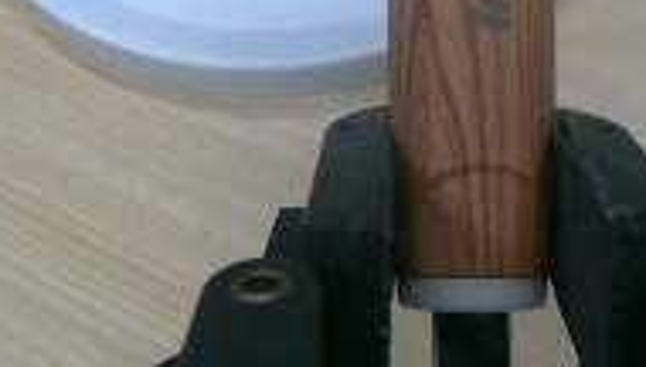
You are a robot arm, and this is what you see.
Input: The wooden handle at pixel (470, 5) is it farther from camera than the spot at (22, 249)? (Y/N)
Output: N
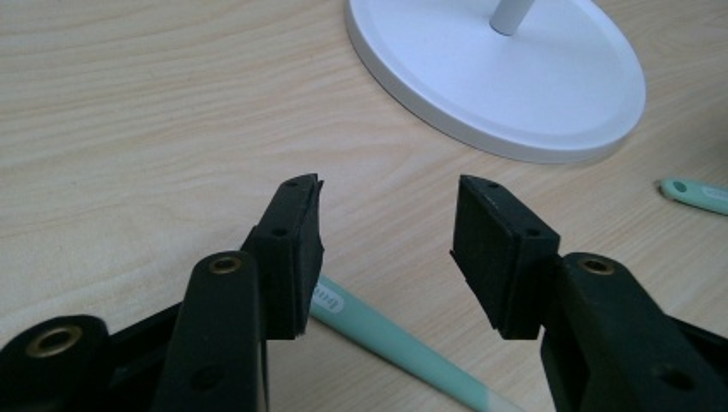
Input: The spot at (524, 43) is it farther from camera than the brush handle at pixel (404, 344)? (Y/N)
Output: Y
